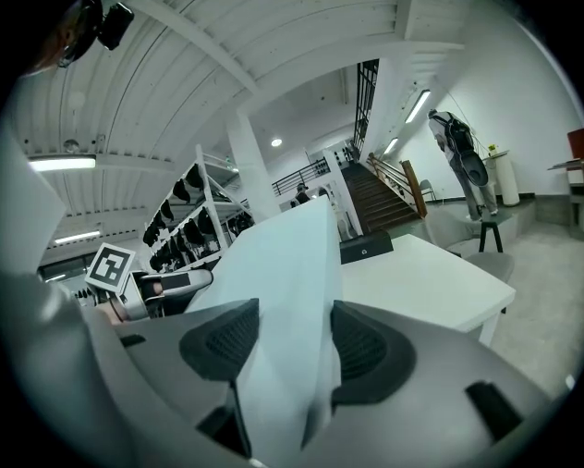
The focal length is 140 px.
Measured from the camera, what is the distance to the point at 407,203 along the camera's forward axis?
294.5 cm

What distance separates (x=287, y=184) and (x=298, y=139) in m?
2.323

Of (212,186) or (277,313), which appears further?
(212,186)

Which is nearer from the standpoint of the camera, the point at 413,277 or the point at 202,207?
the point at 413,277

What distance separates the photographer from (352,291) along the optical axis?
1.251 ft

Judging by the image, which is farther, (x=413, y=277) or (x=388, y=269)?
(x=388, y=269)

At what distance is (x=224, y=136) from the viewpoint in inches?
69.35

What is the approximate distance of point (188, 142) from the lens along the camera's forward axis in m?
1.739

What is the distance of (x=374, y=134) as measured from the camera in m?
3.186

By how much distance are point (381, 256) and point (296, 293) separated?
22.04 inches

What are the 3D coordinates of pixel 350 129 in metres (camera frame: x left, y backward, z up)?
(-2.850, -5.600, 5.105)

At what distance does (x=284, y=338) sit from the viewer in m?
0.080

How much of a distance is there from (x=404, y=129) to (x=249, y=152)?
15.004 feet

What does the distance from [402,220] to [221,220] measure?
3.673 metres

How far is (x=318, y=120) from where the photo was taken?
5381 millimetres

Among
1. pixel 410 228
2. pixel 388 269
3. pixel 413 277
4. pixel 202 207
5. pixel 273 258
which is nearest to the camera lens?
pixel 273 258

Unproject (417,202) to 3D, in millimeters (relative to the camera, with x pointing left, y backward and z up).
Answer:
(-2736, -2398, 700)

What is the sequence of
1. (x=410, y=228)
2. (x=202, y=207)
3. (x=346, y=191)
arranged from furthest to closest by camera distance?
(x=346, y=191) > (x=410, y=228) > (x=202, y=207)

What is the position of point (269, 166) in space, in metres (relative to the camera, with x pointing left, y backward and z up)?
(1.197, -6.861, 3.561)

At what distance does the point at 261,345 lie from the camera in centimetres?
8.2

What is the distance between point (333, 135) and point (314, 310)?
7951mm

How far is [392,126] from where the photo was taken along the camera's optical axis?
285.2 cm

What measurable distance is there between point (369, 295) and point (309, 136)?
7406 mm
